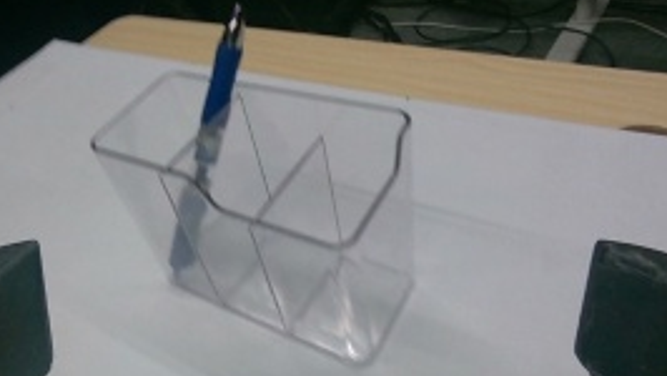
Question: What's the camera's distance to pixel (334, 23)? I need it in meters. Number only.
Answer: 1.672

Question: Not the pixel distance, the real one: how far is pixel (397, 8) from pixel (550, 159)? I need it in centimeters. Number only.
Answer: 158.8

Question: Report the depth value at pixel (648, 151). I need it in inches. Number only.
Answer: 12.6

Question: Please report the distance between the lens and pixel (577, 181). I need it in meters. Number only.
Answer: 0.311

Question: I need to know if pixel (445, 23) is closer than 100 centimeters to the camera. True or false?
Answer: False.

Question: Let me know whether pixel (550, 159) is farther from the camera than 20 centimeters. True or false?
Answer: True.

